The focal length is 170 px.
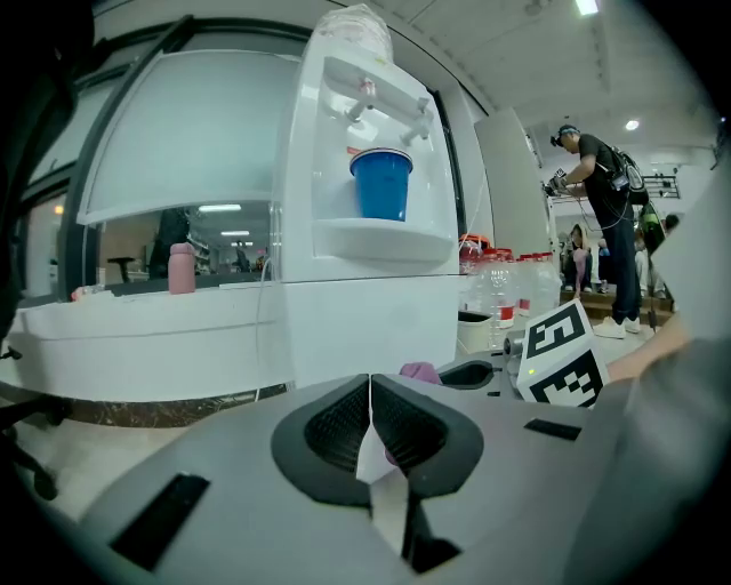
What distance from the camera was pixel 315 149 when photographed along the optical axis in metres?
0.168

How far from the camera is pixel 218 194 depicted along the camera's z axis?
1.832 ft

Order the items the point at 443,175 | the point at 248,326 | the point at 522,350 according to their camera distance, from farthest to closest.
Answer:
the point at 248,326 → the point at 443,175 → the point at 522,350

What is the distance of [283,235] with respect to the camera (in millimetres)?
140

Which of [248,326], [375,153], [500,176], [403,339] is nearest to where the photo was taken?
[375,153]

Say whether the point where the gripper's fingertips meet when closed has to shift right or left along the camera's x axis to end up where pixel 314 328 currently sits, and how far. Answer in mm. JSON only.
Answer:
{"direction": "left", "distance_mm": 58}

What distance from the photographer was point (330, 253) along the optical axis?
0.527 feet

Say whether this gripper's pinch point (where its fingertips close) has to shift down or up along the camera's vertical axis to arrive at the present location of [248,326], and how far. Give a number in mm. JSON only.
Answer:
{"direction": "down", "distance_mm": 35}

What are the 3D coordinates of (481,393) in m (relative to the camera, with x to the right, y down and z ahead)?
(0.108, 0.096, 0.131)

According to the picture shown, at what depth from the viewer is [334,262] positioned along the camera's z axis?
0.164 m

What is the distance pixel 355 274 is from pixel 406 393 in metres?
0.125

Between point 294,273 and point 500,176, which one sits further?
point 500,176

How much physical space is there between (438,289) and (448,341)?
0.101 metres

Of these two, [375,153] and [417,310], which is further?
[417,310]

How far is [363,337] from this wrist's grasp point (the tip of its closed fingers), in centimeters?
7.9

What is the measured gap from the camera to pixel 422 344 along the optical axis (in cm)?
24.3

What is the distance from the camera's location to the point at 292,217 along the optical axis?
142mm

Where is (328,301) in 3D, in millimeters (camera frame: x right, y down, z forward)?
(-37, 9, 165)

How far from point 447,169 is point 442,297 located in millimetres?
249

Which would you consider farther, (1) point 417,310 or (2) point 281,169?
(1) point 417,310

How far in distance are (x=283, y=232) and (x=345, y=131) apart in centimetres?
18.4

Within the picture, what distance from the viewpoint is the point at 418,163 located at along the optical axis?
0.876ft

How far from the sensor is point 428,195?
280mm

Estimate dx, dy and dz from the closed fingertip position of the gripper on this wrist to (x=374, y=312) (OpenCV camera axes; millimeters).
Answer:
(0, -30, 84)

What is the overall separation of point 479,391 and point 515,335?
6.6 cm

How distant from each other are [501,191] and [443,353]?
153.1 centimetres

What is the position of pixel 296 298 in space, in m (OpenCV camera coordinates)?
(-0.063, 0.006, 0.149)
